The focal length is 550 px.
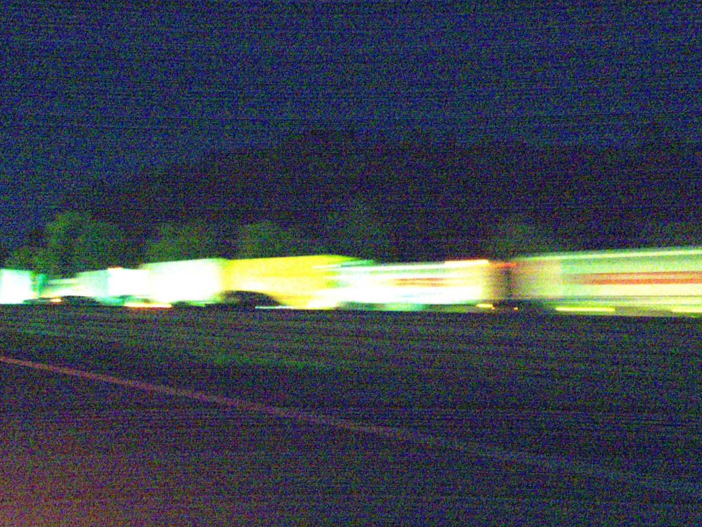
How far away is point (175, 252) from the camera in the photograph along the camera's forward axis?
176ft

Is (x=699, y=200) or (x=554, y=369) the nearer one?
(x=554, y=369)

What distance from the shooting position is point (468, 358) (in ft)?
22.0

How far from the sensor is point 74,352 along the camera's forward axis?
1256cm

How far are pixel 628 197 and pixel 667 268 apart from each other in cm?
5105

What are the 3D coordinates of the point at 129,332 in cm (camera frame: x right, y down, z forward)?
(-469, 142, 1137)

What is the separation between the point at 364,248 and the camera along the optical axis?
142 feet

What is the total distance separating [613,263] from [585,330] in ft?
39.5

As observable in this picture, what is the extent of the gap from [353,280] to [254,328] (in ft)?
44.4

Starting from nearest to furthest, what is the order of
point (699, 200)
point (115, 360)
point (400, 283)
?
point (115, 360) < point (400, 283) < point (699, 200)

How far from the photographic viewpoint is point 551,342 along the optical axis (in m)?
6.27

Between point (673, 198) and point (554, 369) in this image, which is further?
point (673, 198)

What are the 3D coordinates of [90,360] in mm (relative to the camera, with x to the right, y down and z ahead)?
(-5563, 2008, 11405)

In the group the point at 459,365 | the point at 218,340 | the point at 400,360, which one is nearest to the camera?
the point at 459,365

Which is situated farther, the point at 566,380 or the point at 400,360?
the point at 400,360

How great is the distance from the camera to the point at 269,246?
1799 inches

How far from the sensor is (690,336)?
5.38 m

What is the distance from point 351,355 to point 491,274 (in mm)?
14312

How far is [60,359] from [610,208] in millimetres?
60943

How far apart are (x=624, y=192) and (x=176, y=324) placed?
63.3 m

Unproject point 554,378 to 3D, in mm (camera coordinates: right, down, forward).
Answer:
(2199, 1218, 6106)

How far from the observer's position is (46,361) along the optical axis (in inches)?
452

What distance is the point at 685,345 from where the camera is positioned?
18.1ft
